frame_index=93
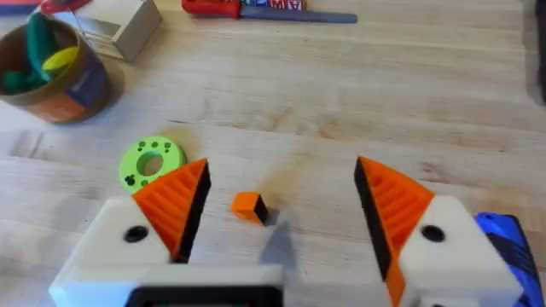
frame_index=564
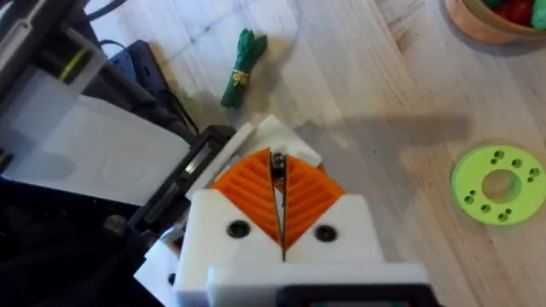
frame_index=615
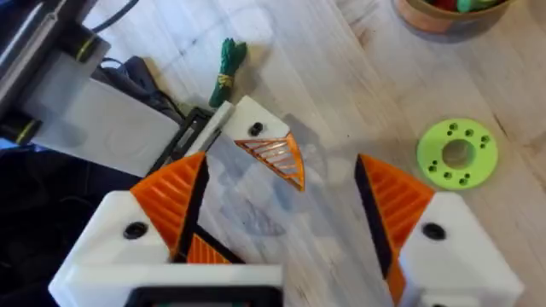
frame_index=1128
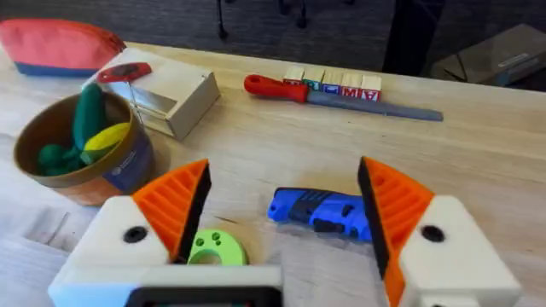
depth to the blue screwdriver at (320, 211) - 35 cm
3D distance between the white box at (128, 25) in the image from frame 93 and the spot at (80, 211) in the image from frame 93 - 30 cm
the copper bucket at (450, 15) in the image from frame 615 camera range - 31 cm
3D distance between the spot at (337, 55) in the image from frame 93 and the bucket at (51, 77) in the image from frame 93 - 41 cm
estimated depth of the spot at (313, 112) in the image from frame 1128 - 49 cm
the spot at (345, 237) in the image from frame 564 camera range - 14 cm
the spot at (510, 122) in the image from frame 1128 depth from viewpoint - 45 cm
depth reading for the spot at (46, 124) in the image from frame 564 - 15 cm
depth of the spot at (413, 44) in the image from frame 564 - 36 cm
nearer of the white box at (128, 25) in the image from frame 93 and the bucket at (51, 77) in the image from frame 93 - the bucket
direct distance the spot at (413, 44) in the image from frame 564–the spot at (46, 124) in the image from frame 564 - 36 cm
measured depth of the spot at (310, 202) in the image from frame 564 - 16 cm
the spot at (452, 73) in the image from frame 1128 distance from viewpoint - 152 cm
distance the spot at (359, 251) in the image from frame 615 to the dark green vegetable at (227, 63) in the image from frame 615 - 32 cm
